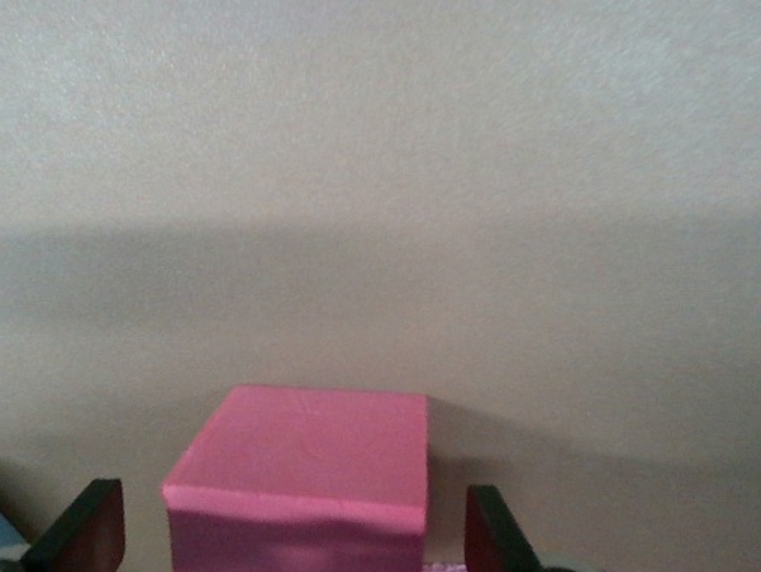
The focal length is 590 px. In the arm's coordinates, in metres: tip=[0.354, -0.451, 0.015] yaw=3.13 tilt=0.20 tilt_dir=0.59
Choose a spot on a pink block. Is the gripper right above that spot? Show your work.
Pink block: at (295, 498)
Where the gripper would land: (296, 514)
Error right in the image ≈ 0.009 m
Error up in the image ≈ 0.025 m
Image right, in the arm's axes = (cos(yaw), sin(yaw)) = (cos(3.13), sin(3.13)) = (-1.000, 0.012)
Image up, in the arm's axes = (-sin(yaw), cos(yaw)) = (-0.012, -1.000)
Move = error right × image right + error up × image up = 0.009 × (-1.000, 0.012) + 0.025 × (-0.012, -1.000) = (-0.009, -0.025) m
Goal = tip + move = (0.354, -0.451) + (-0.009, -0.025) = (0.345, -0.476) m
Distance to move = √((-0.009)² + (-0.025)²) = 0.027 m
Lined up (within 0.02 m)? 0.027 ≥ 0.02, so no
